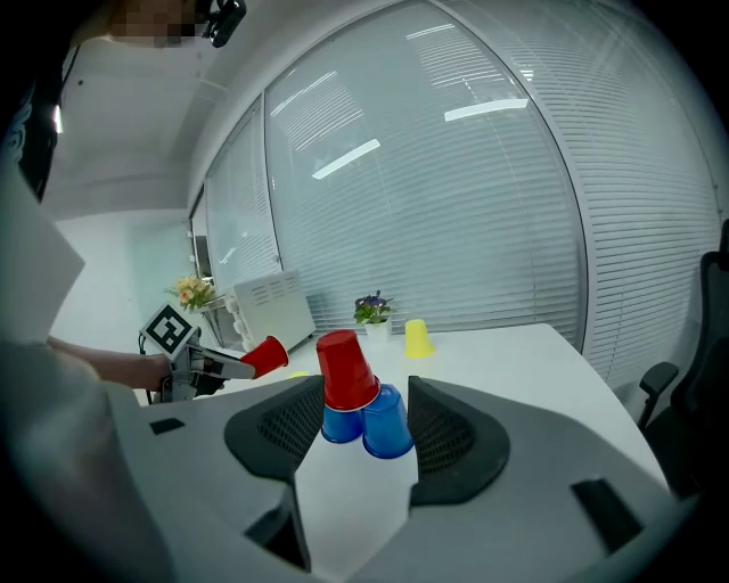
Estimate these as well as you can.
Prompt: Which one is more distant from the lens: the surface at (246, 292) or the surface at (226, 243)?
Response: the surface at (226, 243)

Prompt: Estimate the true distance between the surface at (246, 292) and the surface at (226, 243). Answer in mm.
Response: Around 981 millimeters, point to point.

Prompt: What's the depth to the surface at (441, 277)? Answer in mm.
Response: It's about 470 millimeters away.

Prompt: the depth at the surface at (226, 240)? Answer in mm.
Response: It's 1023 millimeters away.

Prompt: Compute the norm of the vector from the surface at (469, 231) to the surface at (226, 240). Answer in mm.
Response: It comes to 1444 millimeters.

